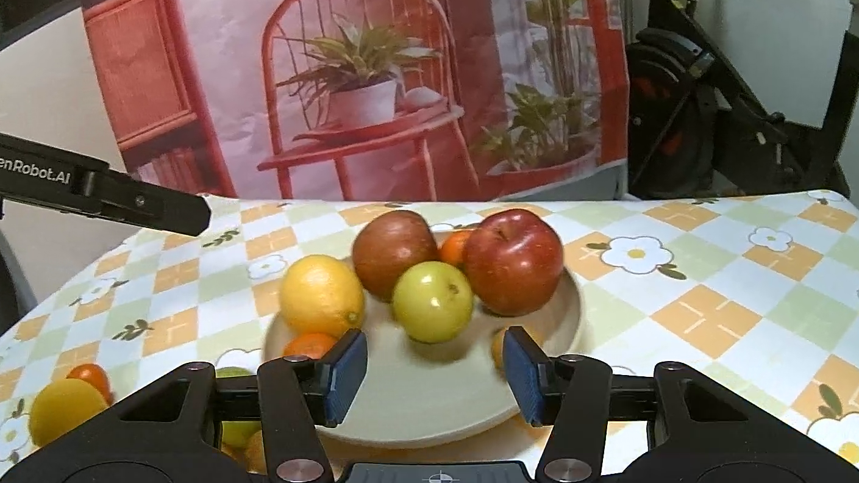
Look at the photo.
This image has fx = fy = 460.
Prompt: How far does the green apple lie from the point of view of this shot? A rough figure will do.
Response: 10 inches

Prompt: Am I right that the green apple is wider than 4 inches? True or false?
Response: false

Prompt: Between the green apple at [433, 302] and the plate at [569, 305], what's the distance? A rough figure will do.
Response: 3 inches

